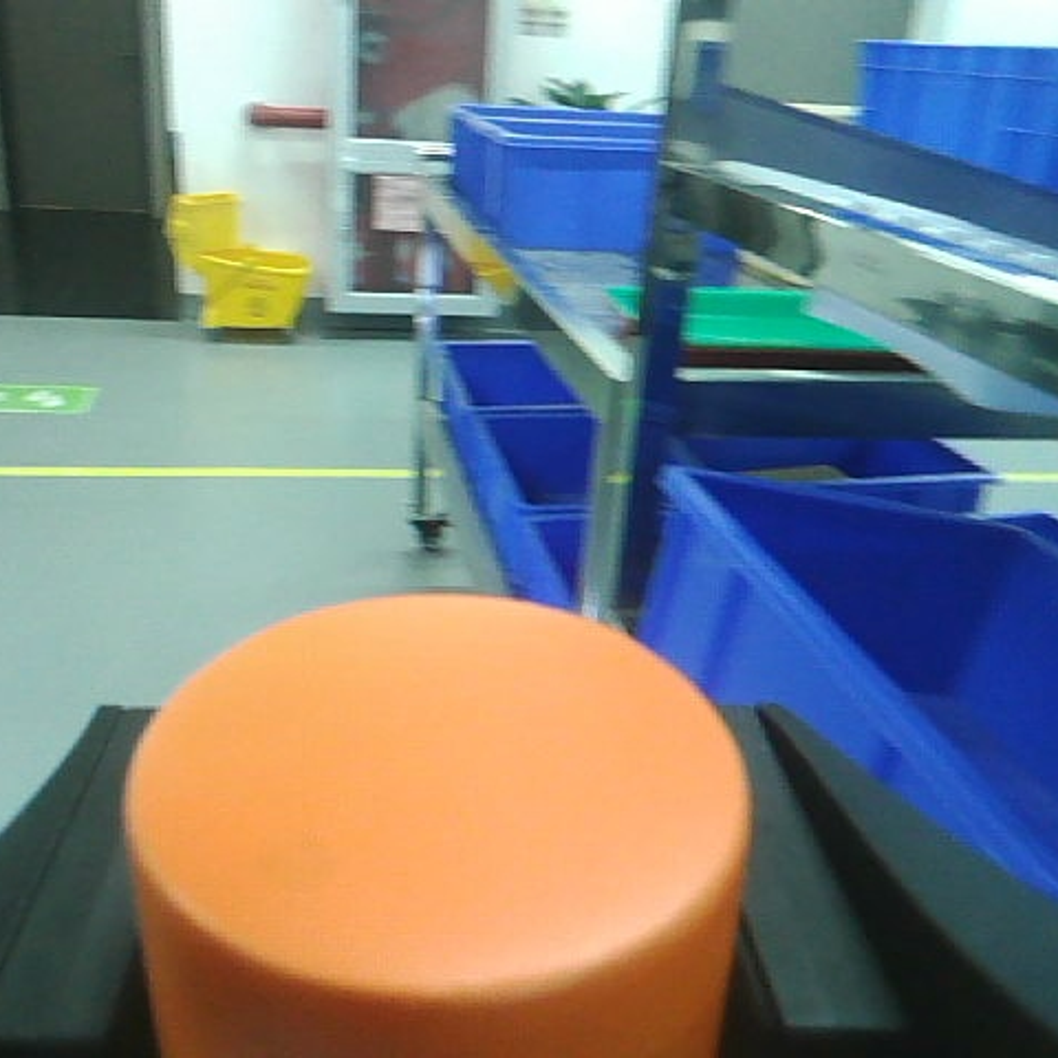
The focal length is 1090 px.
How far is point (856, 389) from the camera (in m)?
1.020
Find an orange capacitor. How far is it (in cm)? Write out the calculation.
Location: (439, 761)
Endpoints: (126, 825), (750, 825)
Apparent size = 750 - 126 = 624 px
True size ≈ 4.6 cm
Depth = focal length * true size / apparent size = 1090 * 4.6 / 624 = 8.0 cm
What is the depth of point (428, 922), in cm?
7.1
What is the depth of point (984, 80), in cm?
115.2
